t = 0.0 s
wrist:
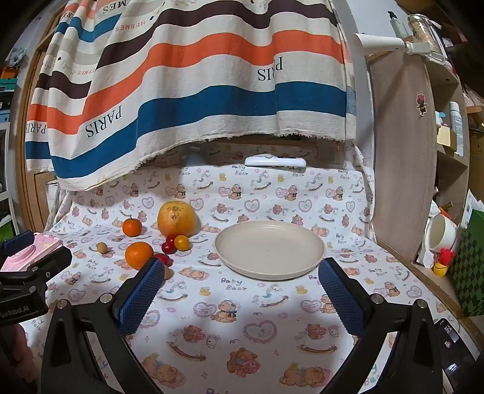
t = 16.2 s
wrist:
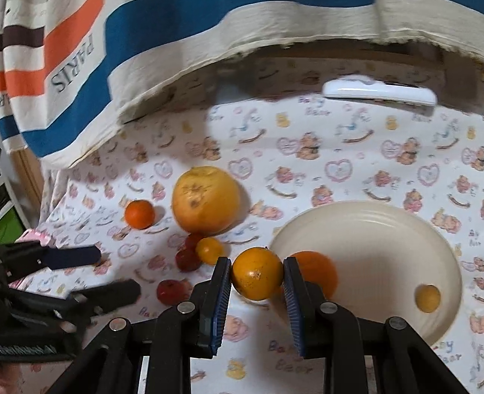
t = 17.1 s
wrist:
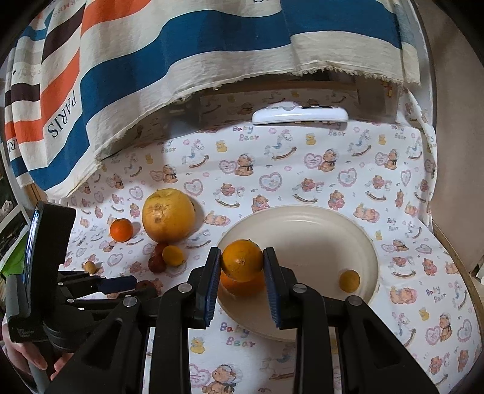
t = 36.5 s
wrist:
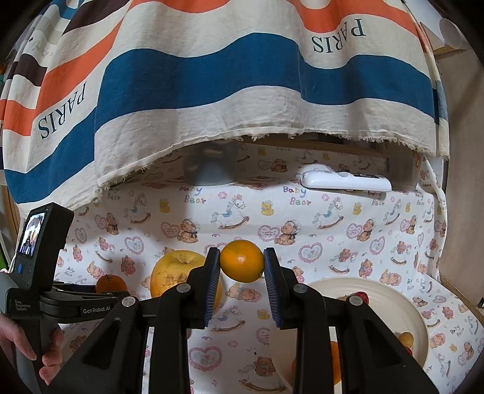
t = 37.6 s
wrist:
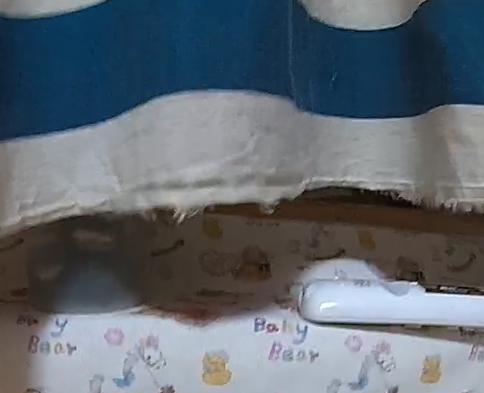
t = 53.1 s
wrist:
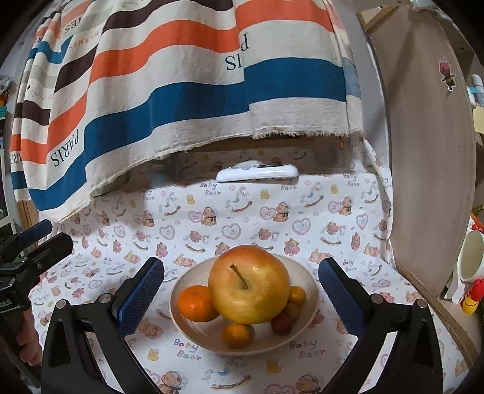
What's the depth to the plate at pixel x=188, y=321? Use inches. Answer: 7.4 inches
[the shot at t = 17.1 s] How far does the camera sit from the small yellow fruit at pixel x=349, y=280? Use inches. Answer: 6.2 inches
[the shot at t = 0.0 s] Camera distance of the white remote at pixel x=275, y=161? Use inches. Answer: 15.9 inches
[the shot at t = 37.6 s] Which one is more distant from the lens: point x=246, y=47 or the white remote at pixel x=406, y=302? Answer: The white remote at pixel x=406, y=302
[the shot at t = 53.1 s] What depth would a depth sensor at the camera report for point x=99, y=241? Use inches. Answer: 14.6 inches
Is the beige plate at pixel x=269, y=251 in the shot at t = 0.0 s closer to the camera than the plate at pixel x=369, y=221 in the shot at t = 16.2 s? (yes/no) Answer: No
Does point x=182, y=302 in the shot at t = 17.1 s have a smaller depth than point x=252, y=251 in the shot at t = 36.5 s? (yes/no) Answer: Yes
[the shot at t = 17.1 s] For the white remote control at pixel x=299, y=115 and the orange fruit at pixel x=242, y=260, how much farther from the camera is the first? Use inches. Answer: 4.5 inches
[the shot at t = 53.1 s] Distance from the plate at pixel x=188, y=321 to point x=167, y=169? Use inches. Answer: 11.0 inches
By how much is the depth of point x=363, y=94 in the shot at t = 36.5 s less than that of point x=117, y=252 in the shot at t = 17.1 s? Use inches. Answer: 4.3 inches
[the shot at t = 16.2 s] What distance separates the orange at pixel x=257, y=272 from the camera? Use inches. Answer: 4.3 inches
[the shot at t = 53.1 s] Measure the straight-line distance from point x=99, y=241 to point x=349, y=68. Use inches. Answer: 25.1 inches
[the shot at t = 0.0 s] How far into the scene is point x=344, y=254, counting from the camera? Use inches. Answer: 13.0 inches
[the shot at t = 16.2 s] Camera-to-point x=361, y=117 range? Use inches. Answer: 9.0 inches
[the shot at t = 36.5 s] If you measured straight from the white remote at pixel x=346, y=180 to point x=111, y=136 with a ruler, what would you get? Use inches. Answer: 10.4 inches
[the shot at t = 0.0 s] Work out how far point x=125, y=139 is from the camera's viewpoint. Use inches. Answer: 13.5 inches
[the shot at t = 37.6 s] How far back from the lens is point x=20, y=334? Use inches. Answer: 8.7 inches
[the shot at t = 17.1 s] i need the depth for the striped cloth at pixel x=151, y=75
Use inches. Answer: 7.7 inches
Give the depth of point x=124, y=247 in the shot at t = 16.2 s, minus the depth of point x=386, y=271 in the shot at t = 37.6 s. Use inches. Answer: -2.6 inches
